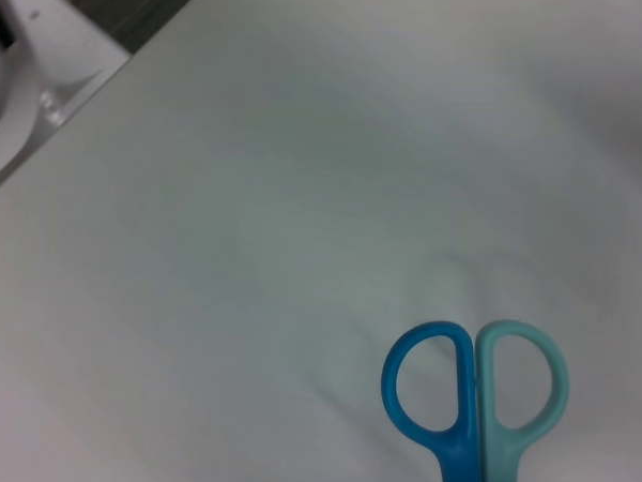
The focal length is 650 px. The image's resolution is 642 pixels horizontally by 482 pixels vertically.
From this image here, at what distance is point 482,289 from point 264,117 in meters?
0.112

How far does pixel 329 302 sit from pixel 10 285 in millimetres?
116

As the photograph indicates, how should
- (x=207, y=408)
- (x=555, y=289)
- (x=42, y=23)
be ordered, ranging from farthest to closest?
(x=42, y=23)
(x=555, y=289)
(x=207, y=408)

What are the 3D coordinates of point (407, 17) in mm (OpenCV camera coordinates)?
(38, -97, 284)

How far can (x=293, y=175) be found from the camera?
0.260m

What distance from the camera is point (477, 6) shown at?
29.1 cm

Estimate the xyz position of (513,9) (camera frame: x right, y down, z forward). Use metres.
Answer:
(0.086, -0.104, 0.293)

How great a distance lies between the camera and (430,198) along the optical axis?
0.267 metres

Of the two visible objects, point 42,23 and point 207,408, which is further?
point 42,23

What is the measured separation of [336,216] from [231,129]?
5.5cm

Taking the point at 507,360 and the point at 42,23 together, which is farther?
the point at 42,23

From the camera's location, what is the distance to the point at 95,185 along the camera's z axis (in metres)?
0.247

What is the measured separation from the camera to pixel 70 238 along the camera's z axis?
0.241 meters

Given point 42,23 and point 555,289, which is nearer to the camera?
point 555,289

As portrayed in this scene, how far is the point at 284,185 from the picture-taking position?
0.258 metres

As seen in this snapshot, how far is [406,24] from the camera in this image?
0.283 m

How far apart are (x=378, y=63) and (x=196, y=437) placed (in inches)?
6.58

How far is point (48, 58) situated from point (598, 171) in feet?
2.292

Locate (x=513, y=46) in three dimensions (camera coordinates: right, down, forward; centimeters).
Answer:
(8.5, -8.6, 28.9)

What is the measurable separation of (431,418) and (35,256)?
15.8cm

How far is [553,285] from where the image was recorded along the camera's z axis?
266mm

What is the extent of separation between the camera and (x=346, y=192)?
26.2 cm

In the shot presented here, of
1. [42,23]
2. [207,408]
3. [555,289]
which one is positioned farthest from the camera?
[42,23]
